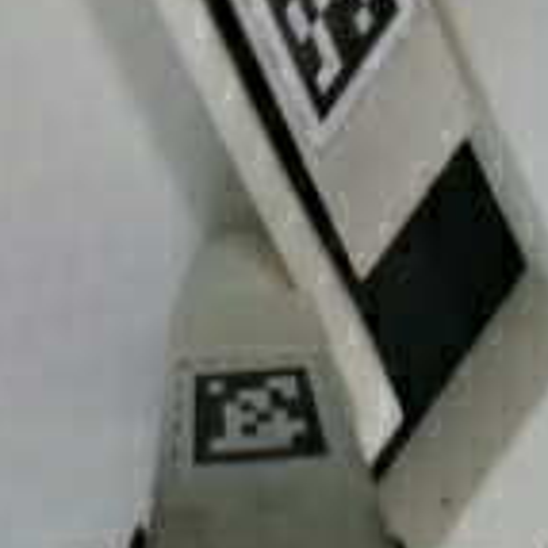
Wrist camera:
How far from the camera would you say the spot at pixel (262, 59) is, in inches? 5.0 inches
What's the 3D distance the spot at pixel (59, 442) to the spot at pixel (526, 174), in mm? 121 millimeters
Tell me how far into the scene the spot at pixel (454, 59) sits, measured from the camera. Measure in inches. 5.1 inches
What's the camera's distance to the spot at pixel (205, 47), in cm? 12.3 centimeters
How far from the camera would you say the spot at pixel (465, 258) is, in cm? 16.5 centimeters
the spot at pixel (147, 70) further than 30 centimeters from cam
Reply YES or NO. NO
